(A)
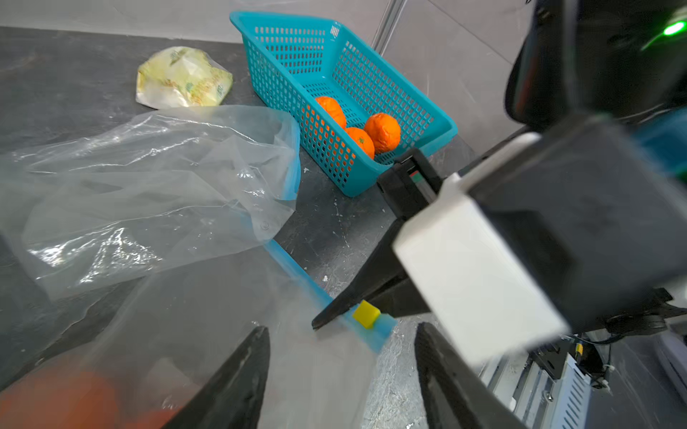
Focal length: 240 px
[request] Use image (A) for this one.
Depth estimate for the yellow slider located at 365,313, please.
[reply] Approx. 11.4 centimetres
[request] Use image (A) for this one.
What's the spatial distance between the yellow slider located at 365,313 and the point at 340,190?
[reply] Approx. 28.4 centimetres
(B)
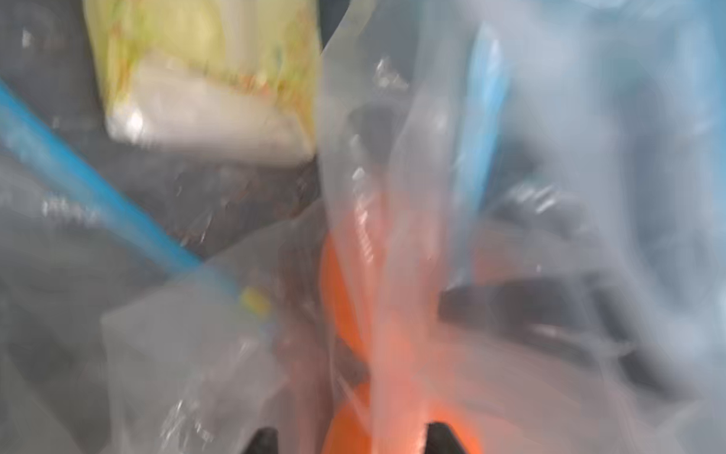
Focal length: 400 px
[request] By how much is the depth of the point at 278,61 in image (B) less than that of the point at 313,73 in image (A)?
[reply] 38.2 centimetres
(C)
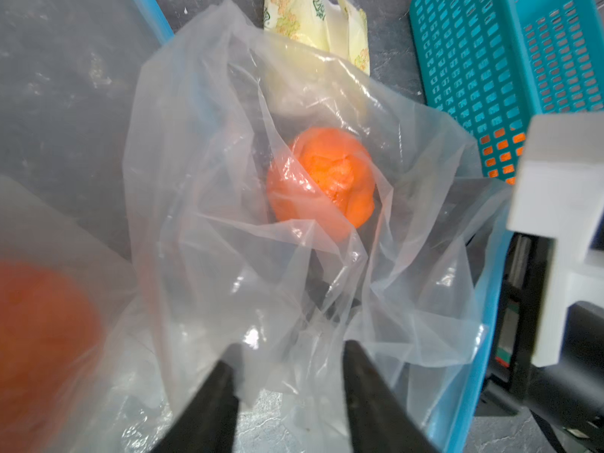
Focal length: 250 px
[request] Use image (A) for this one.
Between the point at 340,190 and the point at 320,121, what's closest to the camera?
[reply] The point at 320,121
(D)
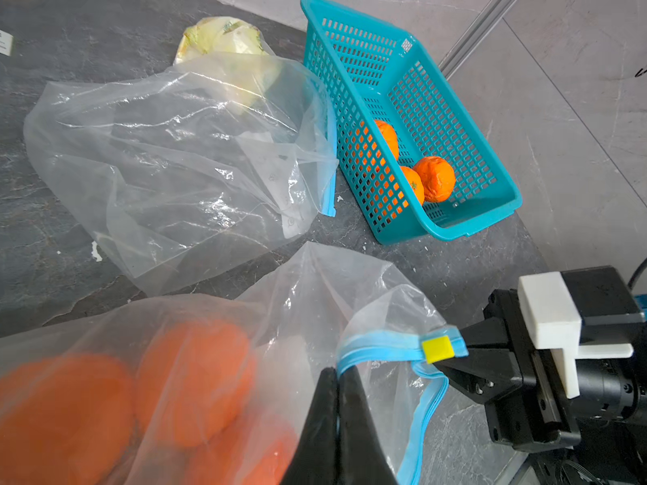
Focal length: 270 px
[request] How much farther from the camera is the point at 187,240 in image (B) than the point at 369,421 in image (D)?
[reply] 9.3 centimetres
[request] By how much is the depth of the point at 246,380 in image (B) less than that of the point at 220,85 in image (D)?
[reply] 14.8 centimetres
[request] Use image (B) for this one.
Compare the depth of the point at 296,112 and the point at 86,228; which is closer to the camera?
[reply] The point at 86,228
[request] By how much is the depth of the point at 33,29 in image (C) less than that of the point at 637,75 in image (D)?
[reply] 34.2 centimetres
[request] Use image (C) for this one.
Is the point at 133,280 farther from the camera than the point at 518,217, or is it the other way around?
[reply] The point at 133,280
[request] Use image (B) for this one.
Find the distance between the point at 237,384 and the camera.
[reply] Approx. 16.2 centimetres
